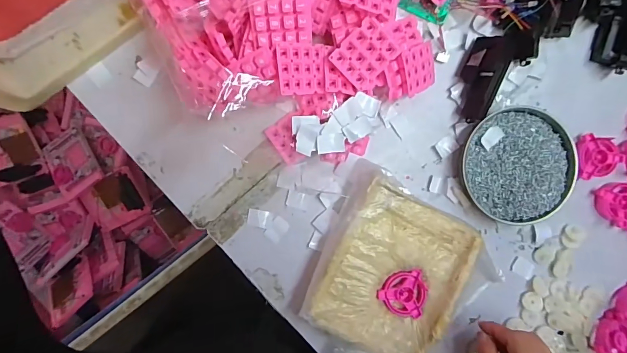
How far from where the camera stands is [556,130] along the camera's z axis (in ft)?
1.39

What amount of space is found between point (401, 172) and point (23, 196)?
1.02 meters

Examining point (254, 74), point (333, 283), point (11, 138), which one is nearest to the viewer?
point (254, 74)

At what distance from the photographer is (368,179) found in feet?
1.31

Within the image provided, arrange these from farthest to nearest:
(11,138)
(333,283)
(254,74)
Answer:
(11,138) > (333,283) > (254,74)

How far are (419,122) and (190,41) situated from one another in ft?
0.89

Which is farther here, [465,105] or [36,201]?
[36,201]

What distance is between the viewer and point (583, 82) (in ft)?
1.44

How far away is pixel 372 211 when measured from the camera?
40.3 centimetres

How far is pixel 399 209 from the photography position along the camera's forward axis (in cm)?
40.4

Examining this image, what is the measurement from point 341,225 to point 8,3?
1.427 feet

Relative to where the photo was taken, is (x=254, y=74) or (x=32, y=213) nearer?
(x=254, y=74)

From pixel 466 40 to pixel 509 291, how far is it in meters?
0.31

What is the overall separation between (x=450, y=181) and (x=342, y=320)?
206mm

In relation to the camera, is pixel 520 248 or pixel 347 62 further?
pixel 520 248

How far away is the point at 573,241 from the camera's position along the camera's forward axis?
0.44 meters

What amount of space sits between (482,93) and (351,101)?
0.505 ft

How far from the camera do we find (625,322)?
1.443ft

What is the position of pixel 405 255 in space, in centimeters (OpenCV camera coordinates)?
(10.6, 9.1, 41.1)

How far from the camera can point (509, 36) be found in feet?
1.36

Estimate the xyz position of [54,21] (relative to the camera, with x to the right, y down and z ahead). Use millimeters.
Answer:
(-274, -164, 379)

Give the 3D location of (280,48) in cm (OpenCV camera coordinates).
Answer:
(-3.2, -12.5, 34.9)

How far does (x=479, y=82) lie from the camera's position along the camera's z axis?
411 mm
